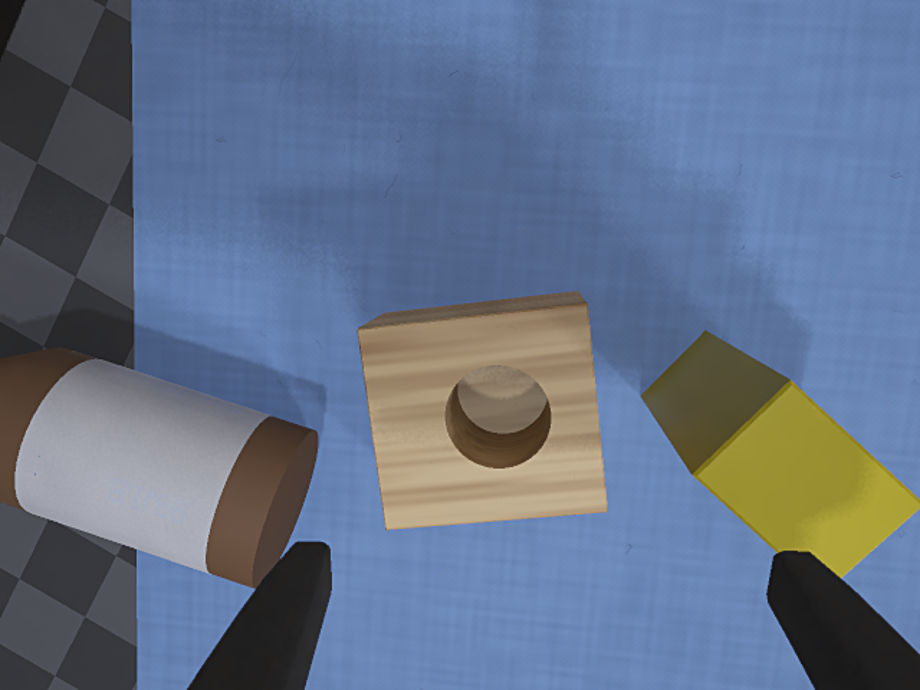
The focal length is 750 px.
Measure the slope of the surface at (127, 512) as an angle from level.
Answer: 11 deg
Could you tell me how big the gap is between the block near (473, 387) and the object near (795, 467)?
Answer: 1.7 centimeters
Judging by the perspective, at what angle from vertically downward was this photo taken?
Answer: 10 deg
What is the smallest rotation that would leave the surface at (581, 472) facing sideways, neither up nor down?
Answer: 90 deg
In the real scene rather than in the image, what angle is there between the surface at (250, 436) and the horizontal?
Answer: 65 deg
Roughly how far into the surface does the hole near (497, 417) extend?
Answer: 3.9 centimeters
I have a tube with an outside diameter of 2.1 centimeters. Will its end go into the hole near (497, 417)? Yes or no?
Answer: yes
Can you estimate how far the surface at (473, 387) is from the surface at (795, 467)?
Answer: 11.4 centimeters
